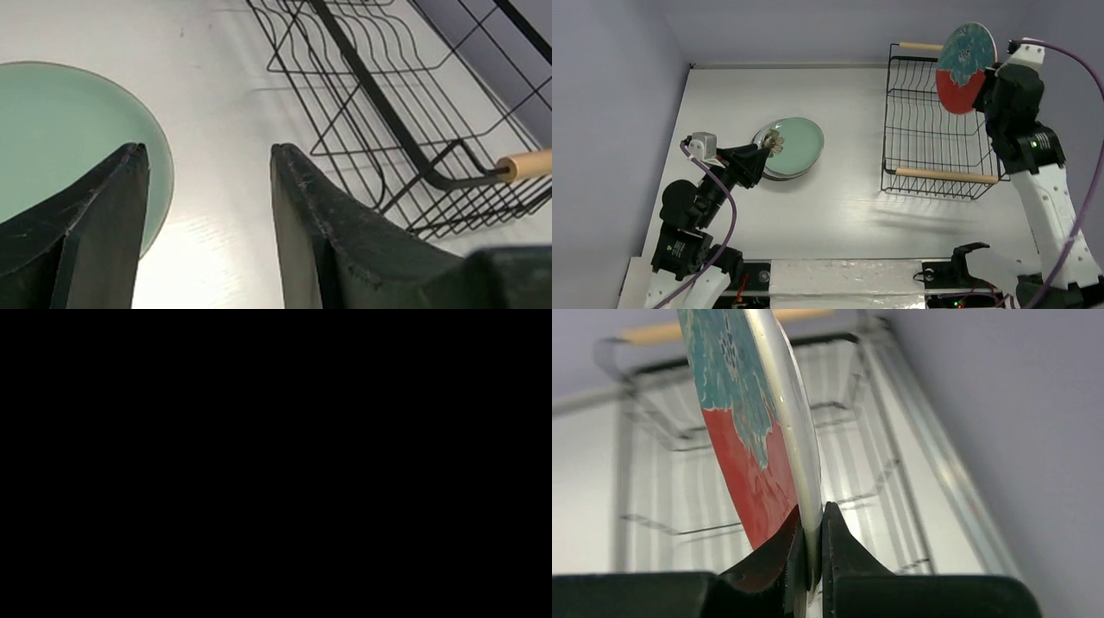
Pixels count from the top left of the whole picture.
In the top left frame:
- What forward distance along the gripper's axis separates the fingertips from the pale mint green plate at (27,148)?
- Approx. 15.1 centimeters.
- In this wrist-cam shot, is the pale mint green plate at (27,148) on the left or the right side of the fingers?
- Should be left.
